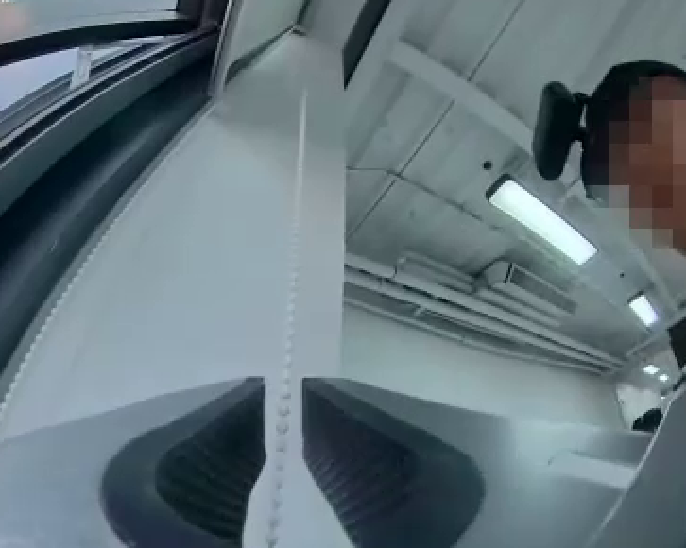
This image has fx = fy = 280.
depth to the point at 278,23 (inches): 21.3
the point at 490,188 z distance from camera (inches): 57.2
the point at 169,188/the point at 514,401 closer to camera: point at 169,188
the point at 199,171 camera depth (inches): 10.3
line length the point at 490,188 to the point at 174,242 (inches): 63.3
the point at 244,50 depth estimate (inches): 15.7
